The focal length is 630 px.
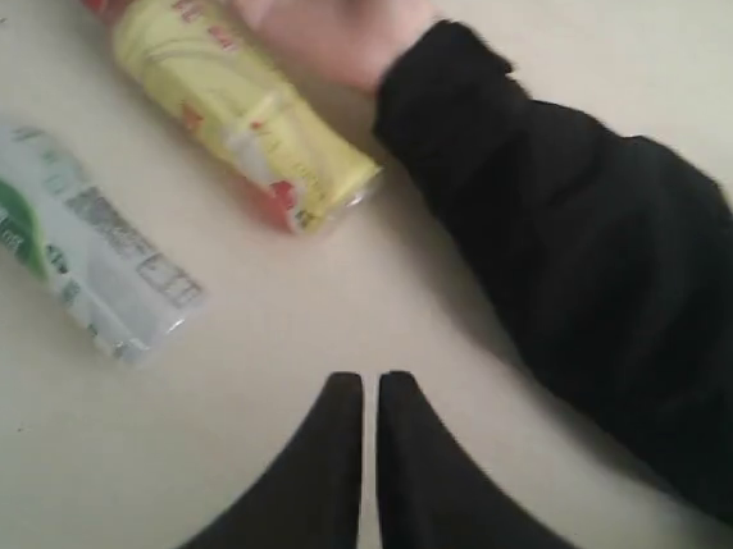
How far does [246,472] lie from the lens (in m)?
0.385

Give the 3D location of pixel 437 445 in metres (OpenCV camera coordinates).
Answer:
(0.010, 0.024, 0.090)

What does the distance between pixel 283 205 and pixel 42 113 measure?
6.40 inches

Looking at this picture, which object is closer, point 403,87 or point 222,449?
point 403,87

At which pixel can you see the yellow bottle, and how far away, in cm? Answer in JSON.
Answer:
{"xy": [240, 103], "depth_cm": 34.4}

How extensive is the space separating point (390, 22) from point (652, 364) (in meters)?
0.217

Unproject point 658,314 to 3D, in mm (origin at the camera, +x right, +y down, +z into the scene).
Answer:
(145, 20, 318)

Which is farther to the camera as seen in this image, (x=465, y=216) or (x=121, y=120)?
(x=121, y=120)

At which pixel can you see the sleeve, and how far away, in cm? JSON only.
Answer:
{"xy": [601, 294], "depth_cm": 32.9}

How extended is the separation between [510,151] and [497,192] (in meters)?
0.022

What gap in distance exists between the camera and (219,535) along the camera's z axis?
0.225 ft

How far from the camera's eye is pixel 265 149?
347 millimetres

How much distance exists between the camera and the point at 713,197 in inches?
12.97

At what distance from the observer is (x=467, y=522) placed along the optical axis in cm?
7.2

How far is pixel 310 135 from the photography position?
352 millimetres

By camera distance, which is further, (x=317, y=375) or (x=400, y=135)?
(x=317, y=375)

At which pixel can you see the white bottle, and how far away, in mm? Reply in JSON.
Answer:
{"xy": [73, 237], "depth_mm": 320}

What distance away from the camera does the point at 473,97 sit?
0.316 m

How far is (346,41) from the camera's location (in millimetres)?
309

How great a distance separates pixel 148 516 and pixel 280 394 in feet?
0.325
